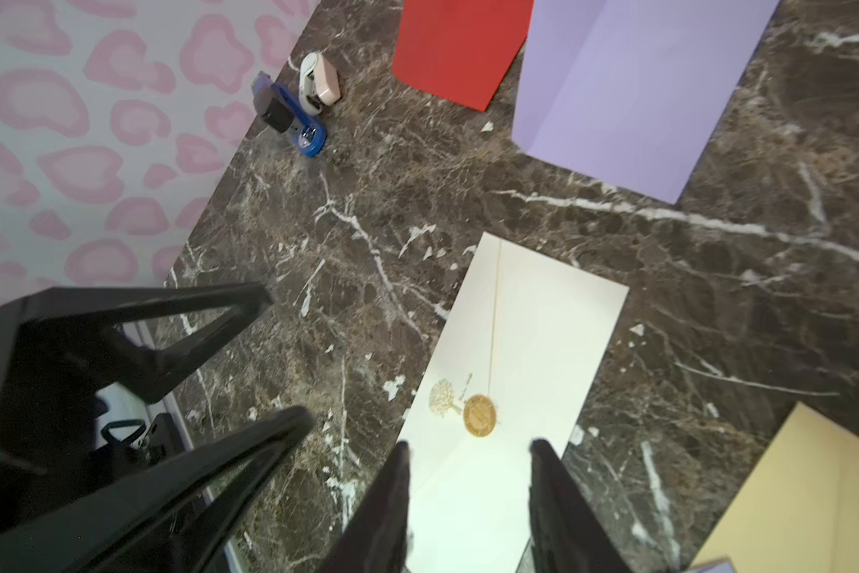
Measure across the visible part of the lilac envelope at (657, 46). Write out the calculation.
True span ≈ 14.3 cm
Endpoints: (534, 3), (740, 75)
Apparent span = √((740 − 534)² + (75 − 3)²) = 218 px
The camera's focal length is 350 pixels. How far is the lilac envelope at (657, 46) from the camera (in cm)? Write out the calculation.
Depth = focal length × true span / apparent span = 350 × 14.3 / 218 = 23.0 cm
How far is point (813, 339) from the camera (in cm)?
17.4
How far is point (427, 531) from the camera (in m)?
0.240
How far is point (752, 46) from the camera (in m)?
0.217
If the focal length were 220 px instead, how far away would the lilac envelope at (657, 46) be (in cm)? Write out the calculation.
Depth = focal length × true span / apparent span = 220 × 14.3 / 218 = 14.4 cm
